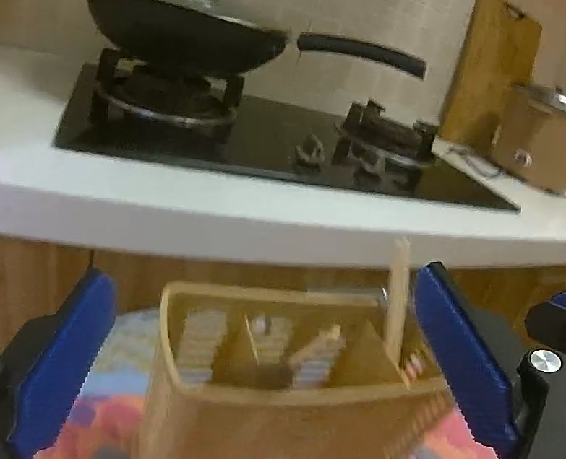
Give me the depth of the surface at <262, 167>. Give it in centimeters. Round it.
Answer:
51 centimetres
How far away does the surface at <479, 253> sit from the point where this was shot, in centimeters? Round it.
Answer:
58 centimetres
Camera-wise, the surface at <236, 344> or the surface at <89, 175>, which is closer?
Answer:
the surface at <236, 344>
How far do you reckon the surface at <236, 344> is from the surface at <89, 175>, in centimeters? Round it.
Answer:
22 centimetres
What's the range from the camera to the surface at <556, 369>, in centimeters? Round it.
Answer:
8 centimetres
Could you work out the distance between the surface at <262, 167> and the surface at <556, 369>, in centimeters? Round it.
Answer:
45 centimetres
What's the camera's distance to the surface at <305, 82>, in centimeters? Round it.
Answer:
100 centimetres
